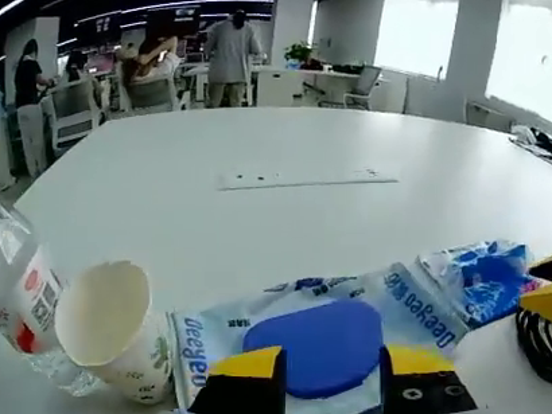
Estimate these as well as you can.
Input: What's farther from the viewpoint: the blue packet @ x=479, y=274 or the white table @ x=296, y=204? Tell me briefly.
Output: The white table is deeper.
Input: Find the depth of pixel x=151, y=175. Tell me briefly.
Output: Depth: 46.4 centimetres.
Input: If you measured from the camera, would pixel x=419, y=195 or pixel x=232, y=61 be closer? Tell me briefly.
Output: Going with pixel x=419, y=195.
